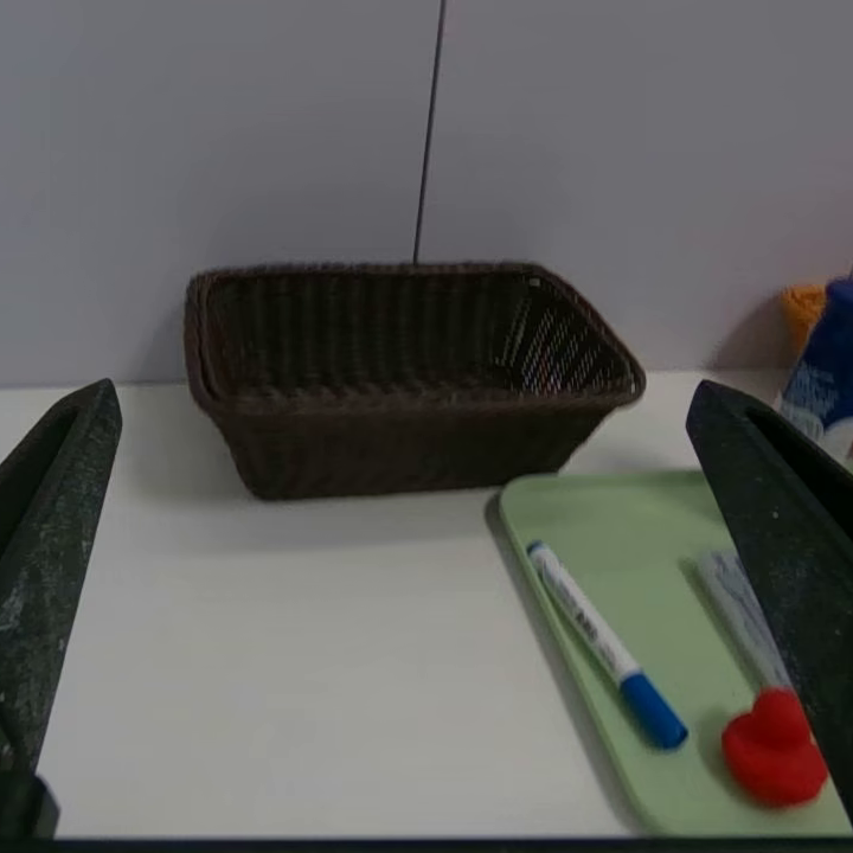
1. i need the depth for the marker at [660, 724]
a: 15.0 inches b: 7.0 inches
a
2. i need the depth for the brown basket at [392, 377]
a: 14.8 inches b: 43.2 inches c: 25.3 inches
c
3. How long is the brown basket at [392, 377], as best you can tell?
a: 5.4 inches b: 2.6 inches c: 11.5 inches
c
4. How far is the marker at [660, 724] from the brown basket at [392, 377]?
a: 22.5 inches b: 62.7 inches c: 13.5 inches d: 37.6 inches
c
